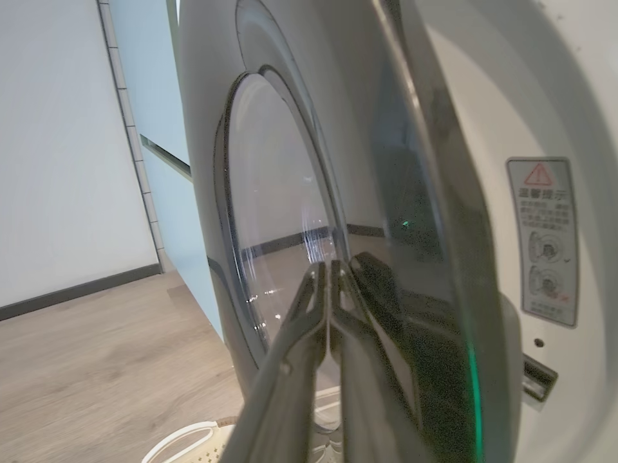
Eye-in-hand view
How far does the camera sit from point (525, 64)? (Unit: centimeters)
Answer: 10.8 cm.
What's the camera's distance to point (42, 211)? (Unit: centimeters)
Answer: 112.2 cm.
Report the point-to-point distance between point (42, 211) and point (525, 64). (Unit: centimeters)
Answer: 142.8 cm.
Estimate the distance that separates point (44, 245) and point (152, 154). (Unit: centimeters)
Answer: 57.5 cm.
